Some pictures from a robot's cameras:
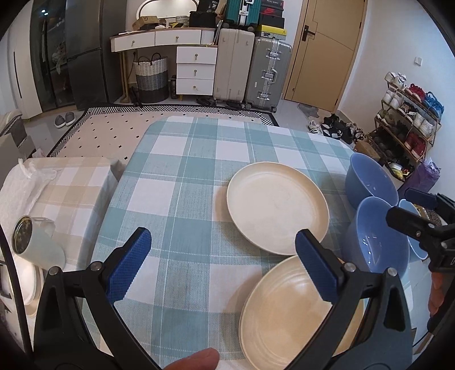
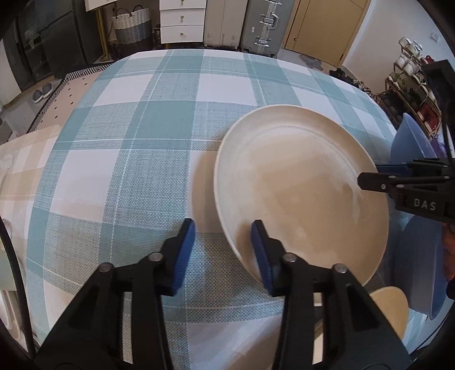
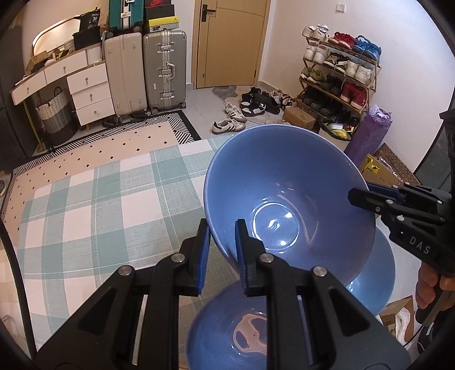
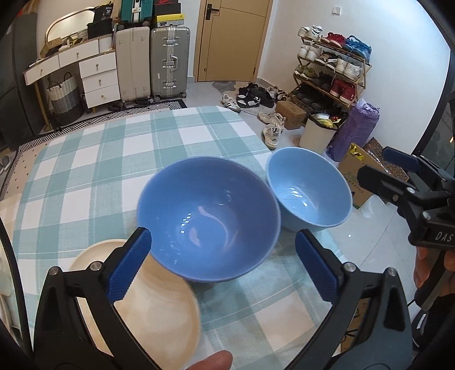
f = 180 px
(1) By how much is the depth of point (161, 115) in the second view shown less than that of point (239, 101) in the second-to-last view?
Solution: 1.84 metres
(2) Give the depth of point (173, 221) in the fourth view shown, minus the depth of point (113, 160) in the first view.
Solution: -0.31 metres
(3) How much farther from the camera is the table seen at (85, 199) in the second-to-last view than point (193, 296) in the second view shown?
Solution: 0.23 metres
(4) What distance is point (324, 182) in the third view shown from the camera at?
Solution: 0.20 metres
